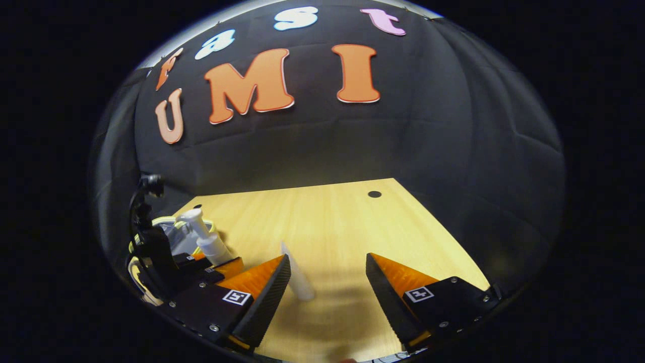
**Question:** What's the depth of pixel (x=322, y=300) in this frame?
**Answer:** Depth: 22.9 cm.

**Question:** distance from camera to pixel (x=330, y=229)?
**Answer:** About 43.4 cm.

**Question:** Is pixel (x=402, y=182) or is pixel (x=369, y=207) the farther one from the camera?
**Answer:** I think pixel (x=402, y=182).

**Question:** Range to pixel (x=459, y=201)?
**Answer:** 58.7 cm, roughly.

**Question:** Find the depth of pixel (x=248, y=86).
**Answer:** 44.1 cm, roughly.

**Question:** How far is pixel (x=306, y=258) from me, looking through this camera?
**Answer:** Looks like 34.0 cm.

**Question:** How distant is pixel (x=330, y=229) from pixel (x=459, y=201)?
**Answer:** The distance is about 67.6 cm.

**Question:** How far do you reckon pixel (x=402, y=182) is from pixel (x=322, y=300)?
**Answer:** Close to 68.7 cm.

